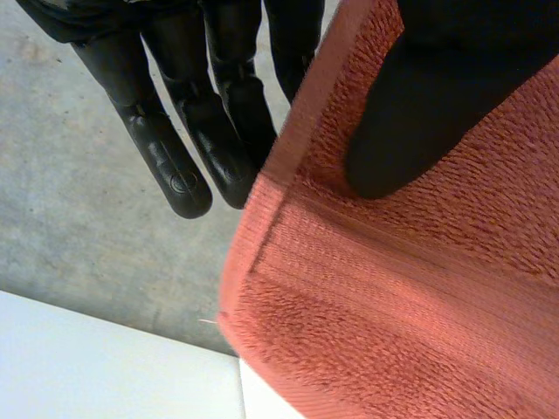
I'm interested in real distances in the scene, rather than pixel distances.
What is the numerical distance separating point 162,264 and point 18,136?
0.838 feet

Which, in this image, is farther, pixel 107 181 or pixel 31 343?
pixel 107 181

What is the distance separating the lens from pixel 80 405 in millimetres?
342

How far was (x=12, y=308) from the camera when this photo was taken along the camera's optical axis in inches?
17.44

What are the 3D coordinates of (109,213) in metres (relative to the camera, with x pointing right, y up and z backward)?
(-0.244, -0.001, -0.488)

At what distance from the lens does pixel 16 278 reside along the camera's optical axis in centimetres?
47.8

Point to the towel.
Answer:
(418, 314)

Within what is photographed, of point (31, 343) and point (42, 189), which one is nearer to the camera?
point (31, 343)

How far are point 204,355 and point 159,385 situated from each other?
10.4cm

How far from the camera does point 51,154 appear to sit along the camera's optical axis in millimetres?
462

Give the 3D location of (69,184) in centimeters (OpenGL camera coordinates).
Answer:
(-29.3, 3.9, -47.2)

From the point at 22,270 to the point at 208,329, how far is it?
277mm

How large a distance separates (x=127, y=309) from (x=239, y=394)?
21.0 centimetres

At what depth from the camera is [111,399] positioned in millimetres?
362

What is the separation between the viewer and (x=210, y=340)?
54.3cm

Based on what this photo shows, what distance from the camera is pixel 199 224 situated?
515 millimetres

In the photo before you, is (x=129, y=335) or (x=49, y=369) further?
(x=129, y=335)

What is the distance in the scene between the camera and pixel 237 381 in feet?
1.551
